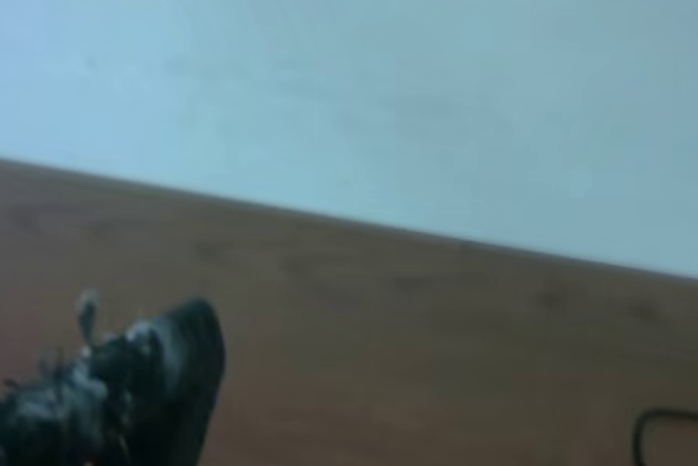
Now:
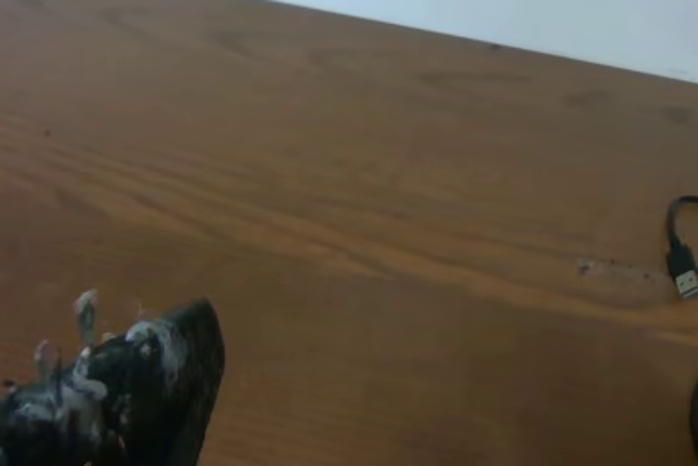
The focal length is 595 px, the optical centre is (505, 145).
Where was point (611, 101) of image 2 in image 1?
[579, 300]
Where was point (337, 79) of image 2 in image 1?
[313, 290]
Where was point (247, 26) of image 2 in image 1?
[230, 233]
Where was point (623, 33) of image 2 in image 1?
[589, 228]
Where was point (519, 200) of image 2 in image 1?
[488, 424]
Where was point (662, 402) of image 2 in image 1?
out of view
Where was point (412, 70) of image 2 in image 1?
[386, 275]
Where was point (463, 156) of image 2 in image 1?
[433, 375]
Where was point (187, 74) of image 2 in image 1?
[168, 292]
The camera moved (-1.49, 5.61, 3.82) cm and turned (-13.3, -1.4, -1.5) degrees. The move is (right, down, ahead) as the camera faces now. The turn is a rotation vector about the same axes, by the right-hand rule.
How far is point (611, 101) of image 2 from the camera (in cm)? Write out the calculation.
Same point in image 1: (579, 300)
Lens distortion: small
Corrected for the turn = (579, 300) rotated by (13.3, 1.4, 1.5) degrees = (589, 161)
Parallax in y = 161 − 101 = 60 px
Pixels from centre = 161 − 145 = 16 px
Depth = (focal length × move down − pixels from centre × move ahead) / parallax = (595 × 5.61 − 16 × 3.82) / 60 = (3337.95 − 61.12) / 60 = 3276.83 / 60 = 54.6 cm
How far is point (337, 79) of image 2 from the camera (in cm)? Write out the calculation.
Same point in image 1: (313, 290)
Lens distortion: small
Corrected for the turn = (313, 290) rotated by (13.3, 1.4, 1.5) degrees = (332, 144)
Parallax in y = 144 − 79 = 65 px
Pixels from centre = 144 − 145 = -1 px
Depth = (focal length × move down − pixels from centre × move ahead) / parallax = (595 × 5.61 − (-1) × 3.82) / 65 = (3337.95 − (-3.82)) / 65 = 3341.77 / 65 = 51.4 cm
